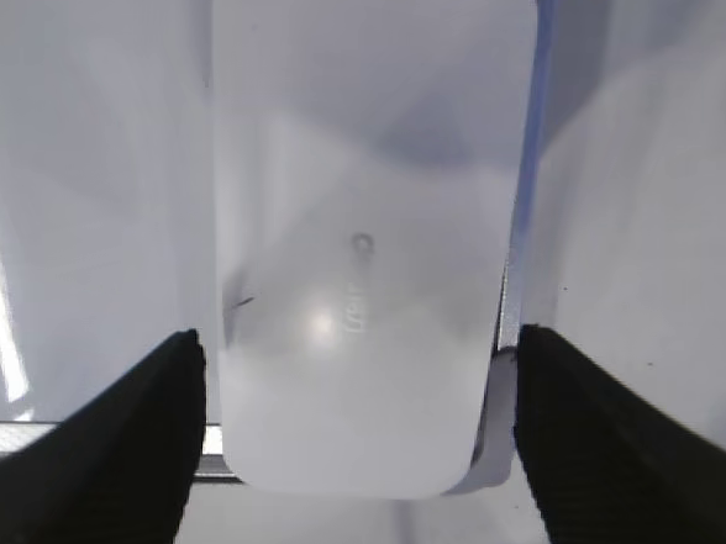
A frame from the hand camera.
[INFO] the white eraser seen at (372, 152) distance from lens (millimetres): 127
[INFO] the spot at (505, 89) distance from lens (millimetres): 123
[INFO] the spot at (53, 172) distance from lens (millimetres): 163
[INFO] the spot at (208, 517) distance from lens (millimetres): 218
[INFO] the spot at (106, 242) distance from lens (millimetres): 172
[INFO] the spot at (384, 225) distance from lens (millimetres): 131
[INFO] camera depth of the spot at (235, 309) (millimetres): 140
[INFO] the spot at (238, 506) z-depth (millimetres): 217
